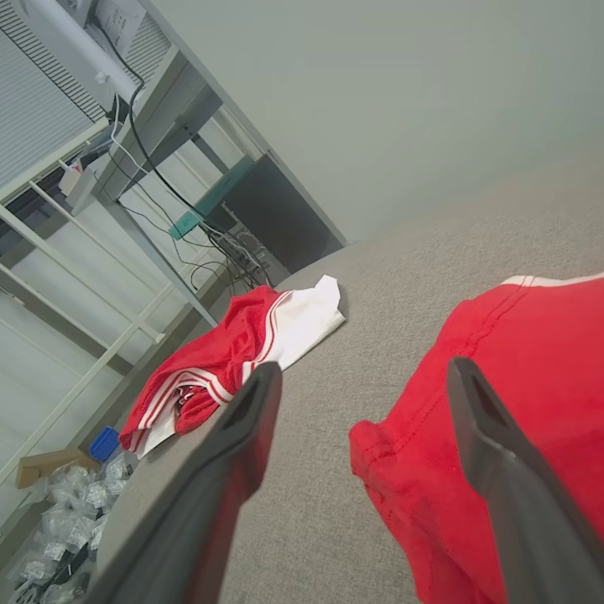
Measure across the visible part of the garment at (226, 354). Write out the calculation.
Actual size ≈ 28.0 cm
Edge pixels: (128, 419), (336, 282)
Size in pixels = √((336 - 128)² + (419 - 282)²) = 249 px
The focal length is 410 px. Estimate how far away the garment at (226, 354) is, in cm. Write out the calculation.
Distance from the camera = focal length · actual size / size in pixels = 410 · 28.0 / 249 = 46.1 cm
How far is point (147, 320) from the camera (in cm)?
237.3
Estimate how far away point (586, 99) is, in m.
0.561
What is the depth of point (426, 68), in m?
0.615
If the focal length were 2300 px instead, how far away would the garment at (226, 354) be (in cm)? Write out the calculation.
Distance from the camera = focal length · actual size / size in pixels = 2300 · 28.0 / 249 = 258.6 cm
